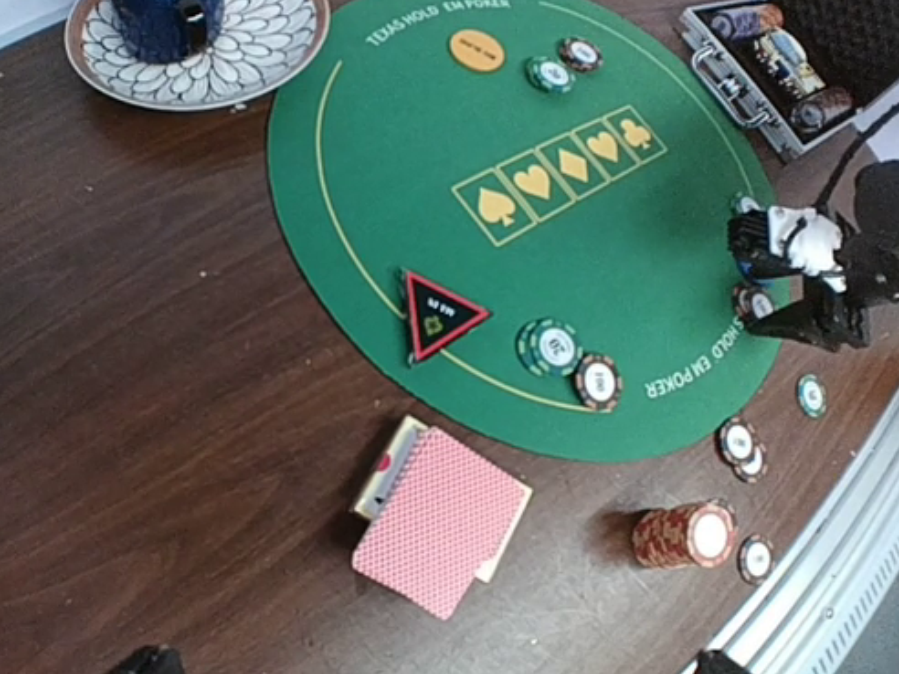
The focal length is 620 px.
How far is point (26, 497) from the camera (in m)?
0.31
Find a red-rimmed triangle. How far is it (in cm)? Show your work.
Position in the image: (439, 315)
Endpoints: (407, 317), (485, 309)
Size in pixels = √((485 - 407)² + (317 - 309)²) = 78 px
Actual size ≈ 5.3 cm
Distance from the camera = focal length · actual size / size in pixels = 620 · 5.3 / 78 = 42.1 cm
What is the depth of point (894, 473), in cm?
49.1
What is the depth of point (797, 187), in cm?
56.6
